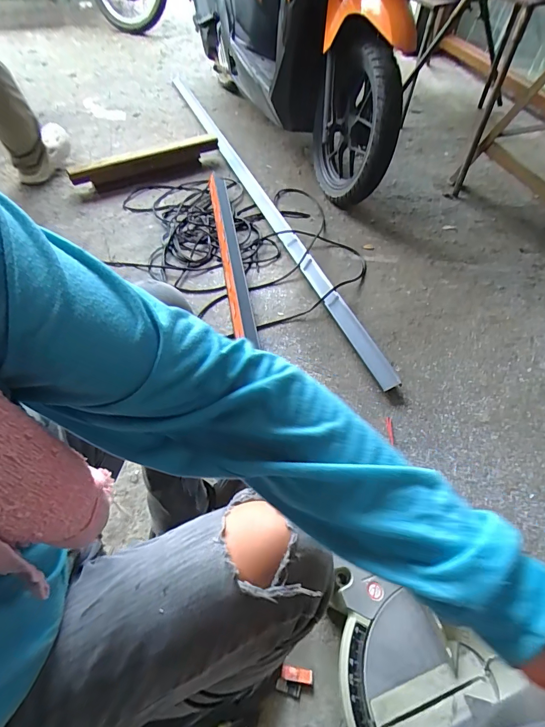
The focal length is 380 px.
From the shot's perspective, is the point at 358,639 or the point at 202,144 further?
the point at 202,144

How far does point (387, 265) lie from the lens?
1258 mm

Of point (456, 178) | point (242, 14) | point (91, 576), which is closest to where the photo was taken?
point (91, 576)

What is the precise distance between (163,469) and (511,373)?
1.001 metres

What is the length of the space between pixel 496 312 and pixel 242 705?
1.112 metres

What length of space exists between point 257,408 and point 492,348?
99.0 cm

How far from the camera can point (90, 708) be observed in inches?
12.36

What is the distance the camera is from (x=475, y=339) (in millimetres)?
1067

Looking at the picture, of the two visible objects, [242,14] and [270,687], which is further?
[242,14]

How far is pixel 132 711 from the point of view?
0.330 meters

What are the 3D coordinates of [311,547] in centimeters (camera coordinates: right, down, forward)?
(3.8, 17.8, 37.0)

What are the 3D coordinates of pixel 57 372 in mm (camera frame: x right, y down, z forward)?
(-124, 5, 221)

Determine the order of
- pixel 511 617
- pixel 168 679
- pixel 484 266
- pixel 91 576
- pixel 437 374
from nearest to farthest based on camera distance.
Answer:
pixel 511 617, pixel 168 679, pixel 91 576, pixel 437 374, pixel 484 266

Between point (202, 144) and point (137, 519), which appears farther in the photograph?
point (202, 144)

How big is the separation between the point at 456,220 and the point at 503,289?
0.355 m

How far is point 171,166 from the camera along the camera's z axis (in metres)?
1.574

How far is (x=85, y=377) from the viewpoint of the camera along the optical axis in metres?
0.228

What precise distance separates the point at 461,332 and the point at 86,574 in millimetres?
1048

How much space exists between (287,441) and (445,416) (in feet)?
2.569

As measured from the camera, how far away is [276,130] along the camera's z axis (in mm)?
1866

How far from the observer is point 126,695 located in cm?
31.9

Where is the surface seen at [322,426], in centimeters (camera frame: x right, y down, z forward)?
(3.4, 4.3, 26.0)

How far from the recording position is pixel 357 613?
613mm
